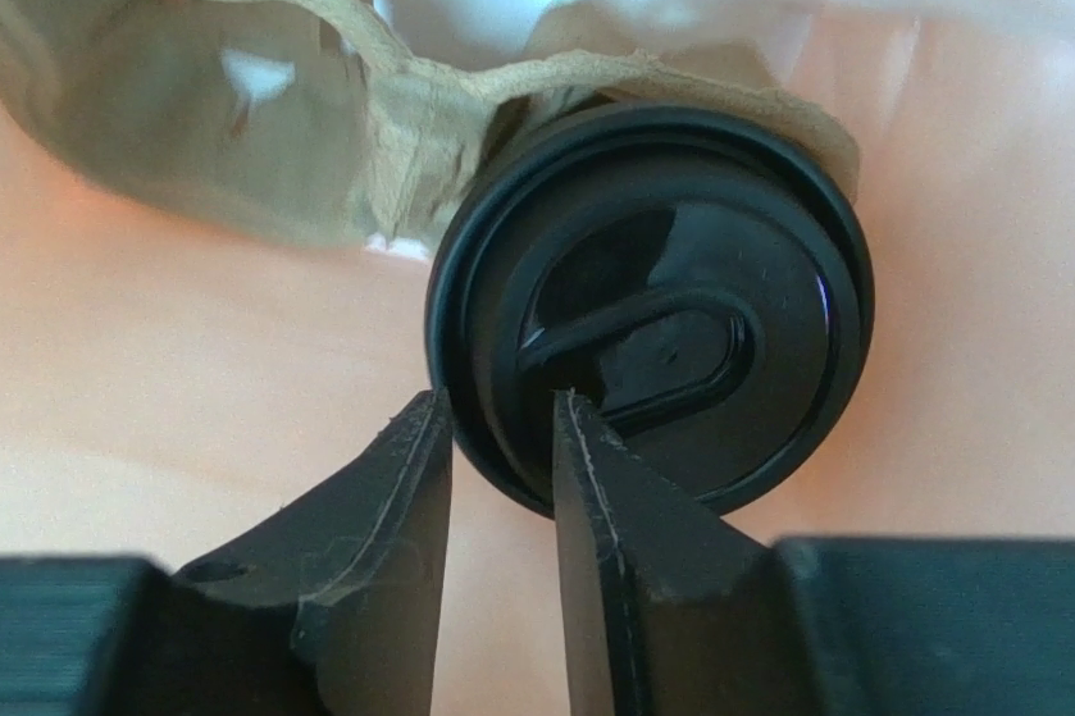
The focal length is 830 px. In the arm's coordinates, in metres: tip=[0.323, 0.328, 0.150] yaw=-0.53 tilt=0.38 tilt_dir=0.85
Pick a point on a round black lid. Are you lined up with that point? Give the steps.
Round black lid: pixel (651, 283)
Where the gripper would land: (496, 385)
Gap right in the picture ≈ 0.028 m
Gap up in the picture ≈ 0.017 m
Picture right, in the arm's axes = (cos(yaw), sin(yaw)) = (cos(-0.53), sin(-0.53)) = (0.863, -0.506)
Picture up, in the arm's axes = (-sin(yaw), cos(yaw)) = (0.506, 0.863)
Move = gap right × picture right + gap up × picture up = 0.028 × (0.863, -0.506) + 0.017 × (0.506, 0.863) = (0.033, 0.001) m
New position = tip + move = (0.323, 0.328) + (0.033, 0.001) = (0.356, 0.329) m
Distance to move = √(0.033² + 0.001²) = 0.033 m
Lined up (within 0.02 m)? 0.033 ≥ 0.02, so no
